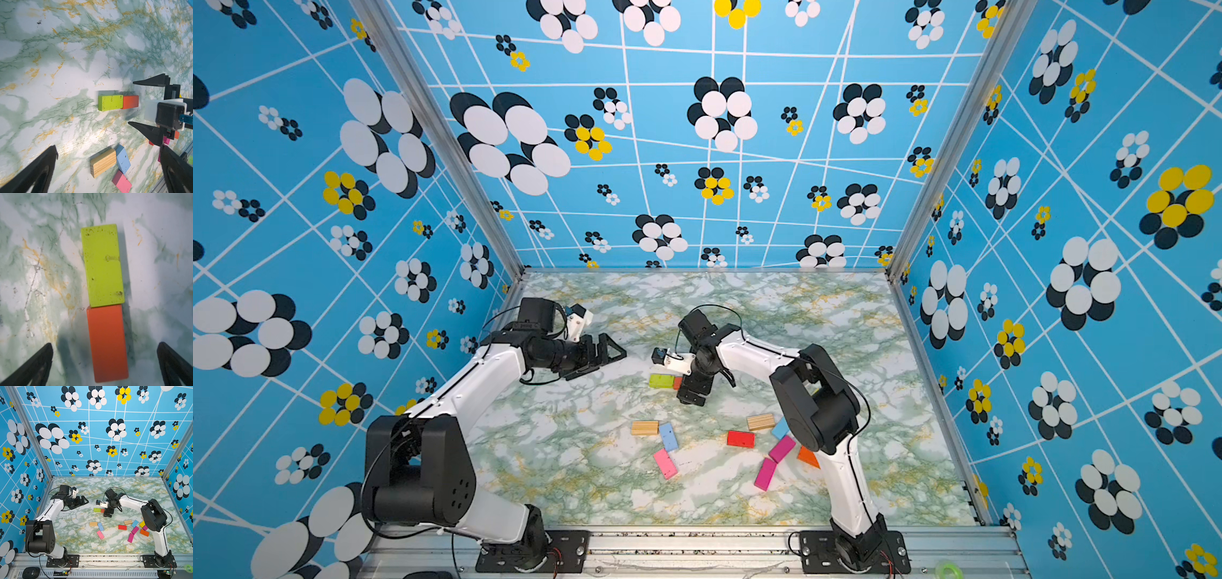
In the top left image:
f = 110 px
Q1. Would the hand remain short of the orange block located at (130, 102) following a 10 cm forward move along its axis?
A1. Yep.

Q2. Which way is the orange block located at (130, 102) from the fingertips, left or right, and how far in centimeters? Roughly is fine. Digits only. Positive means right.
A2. 6

